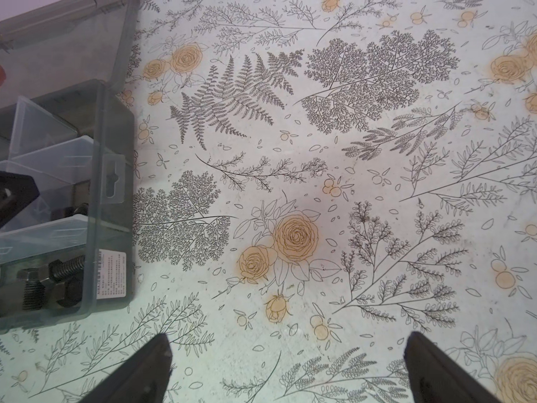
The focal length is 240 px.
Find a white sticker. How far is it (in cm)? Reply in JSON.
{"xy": [111, 286], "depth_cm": 19.0}
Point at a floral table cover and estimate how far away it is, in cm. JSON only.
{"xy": [387, 156], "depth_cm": 21.4}
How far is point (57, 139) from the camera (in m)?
0.25
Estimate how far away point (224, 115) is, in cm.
25.4
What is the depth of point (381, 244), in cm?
19.6
